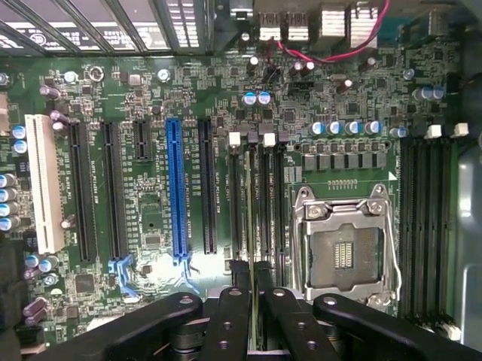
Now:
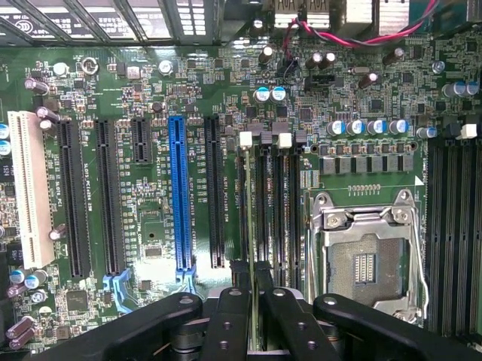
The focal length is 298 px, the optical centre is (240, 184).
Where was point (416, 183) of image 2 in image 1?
[389, 178]
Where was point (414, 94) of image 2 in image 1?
[387, 98]
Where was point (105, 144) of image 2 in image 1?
[110, 144]
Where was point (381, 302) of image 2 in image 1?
[358, 286]
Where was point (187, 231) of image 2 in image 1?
[183, 221]
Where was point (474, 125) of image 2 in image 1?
[438, 126]
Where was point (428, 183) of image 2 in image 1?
[401, 178]
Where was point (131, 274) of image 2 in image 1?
[133, 259]
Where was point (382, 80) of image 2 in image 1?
[357, 86]
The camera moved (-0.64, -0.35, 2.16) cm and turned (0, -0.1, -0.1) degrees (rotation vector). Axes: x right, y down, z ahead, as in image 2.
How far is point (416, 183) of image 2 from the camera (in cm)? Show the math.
In image 1: (389, 178)
Lens distortion: small
With the camera's turn undone = (389, 178) rotated by (0, 0.1, 0.1) degrees = (390, 178)
Disparity in x = 390 - 416 = -26 px
Pixels from centre = 390 - 240 = 150 px
Depth = (focal length * move right - pixels from centre * move ahead) / disparity = (298 * (-0.64) - 150 * 2.16) / (-26) = (-190.72 - 324) / (-26) = -514.72 / (-26) = 19.8 cm
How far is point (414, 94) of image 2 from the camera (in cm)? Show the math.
In image 1: (387, 98)
Lens distortion: small
With the camera's turn undone = (387, 98) rotated by (0, 0.1, 0.1) degrees = (388, 98)
Disparity in x = 388 - 414 = -26 px
Pixels from centre = 388 - 240 = 148 px
Depth = (focal length * move right - pixels from centre * move ahead) / disparity = (298 * (-0.64) - 148 * 2.16) / (-26) = (-190.72 - 319.68) / (-26) = -510.4 / (-26) = 19.6 cm
